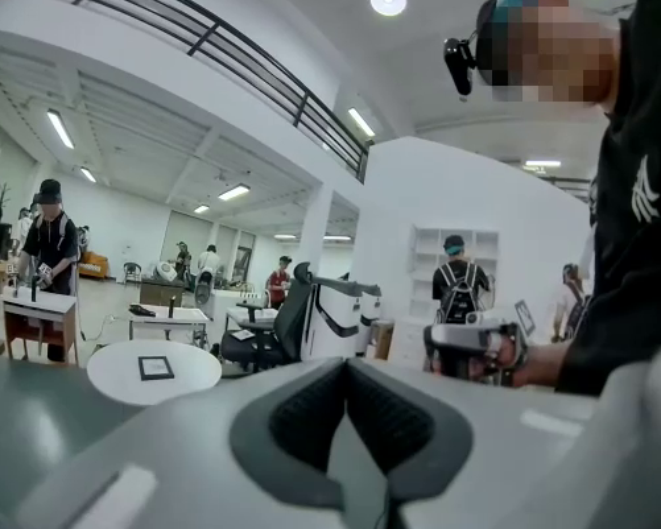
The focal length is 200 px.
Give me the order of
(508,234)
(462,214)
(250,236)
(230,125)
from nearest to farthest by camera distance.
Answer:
1. (230,125)
2. (508,234)
3. (462,214)
4. (250,236)

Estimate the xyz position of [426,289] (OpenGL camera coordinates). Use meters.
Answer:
(1.210, -0.323, -2.335)

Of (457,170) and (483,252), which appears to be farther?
(457,170)

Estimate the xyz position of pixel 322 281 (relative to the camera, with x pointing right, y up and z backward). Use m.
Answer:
(-0.075, -0.164, -1.888)

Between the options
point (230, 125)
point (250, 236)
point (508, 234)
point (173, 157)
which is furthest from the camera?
point (250, 236)

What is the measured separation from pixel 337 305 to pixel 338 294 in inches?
3.92

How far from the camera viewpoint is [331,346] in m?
1.807

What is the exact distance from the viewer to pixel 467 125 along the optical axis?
13.158 ft

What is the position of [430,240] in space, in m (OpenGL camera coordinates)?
(1.286, 0.302, -2.362)

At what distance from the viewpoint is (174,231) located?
5.564m

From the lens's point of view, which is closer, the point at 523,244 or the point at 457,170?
the point at 523,244

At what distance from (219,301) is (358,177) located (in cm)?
396.7

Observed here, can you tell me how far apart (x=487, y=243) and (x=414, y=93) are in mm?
4471

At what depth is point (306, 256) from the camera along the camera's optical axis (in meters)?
2.742

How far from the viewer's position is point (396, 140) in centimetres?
313.6

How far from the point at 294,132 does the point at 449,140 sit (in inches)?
207.49

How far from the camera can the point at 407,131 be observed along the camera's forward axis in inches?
187.57

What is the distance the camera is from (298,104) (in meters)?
2.384

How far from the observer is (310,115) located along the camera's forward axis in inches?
101.36

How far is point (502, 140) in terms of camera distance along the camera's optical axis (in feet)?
12.885

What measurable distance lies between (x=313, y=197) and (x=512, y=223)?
8.942 ft

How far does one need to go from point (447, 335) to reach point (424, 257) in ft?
8.086

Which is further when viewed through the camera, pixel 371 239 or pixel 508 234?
pixel 371 239
